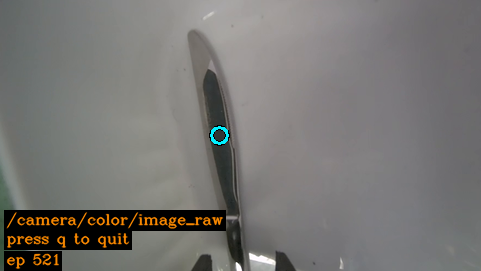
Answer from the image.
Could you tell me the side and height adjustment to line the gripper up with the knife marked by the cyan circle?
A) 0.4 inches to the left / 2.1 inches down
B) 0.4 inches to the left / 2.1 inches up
B
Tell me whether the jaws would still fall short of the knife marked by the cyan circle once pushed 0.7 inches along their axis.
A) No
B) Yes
B
